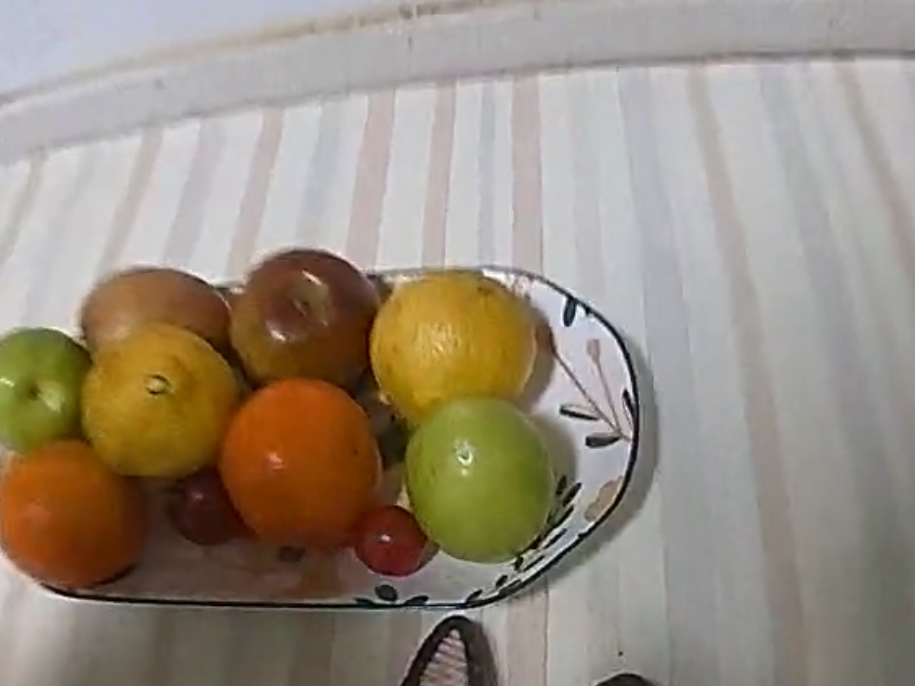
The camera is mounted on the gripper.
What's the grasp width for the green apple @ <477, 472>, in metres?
0.051 metres
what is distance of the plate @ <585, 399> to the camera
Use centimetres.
39.3 centimetres
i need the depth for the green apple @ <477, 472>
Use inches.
13.2 inches
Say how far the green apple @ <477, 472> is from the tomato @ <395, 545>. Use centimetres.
4.8 centimetres
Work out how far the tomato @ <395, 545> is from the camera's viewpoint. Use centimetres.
36.4 centimetres
